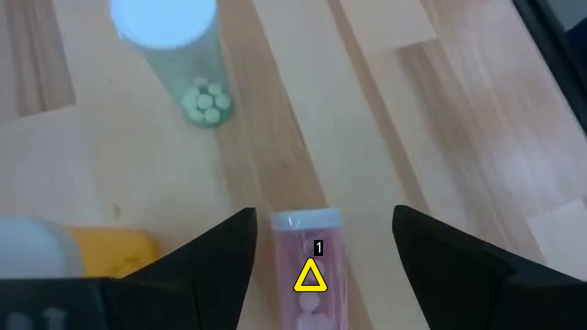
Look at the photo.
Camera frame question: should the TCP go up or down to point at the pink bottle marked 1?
down
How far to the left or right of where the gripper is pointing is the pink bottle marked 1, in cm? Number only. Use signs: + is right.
-0.4
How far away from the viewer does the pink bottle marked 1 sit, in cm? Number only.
11.9
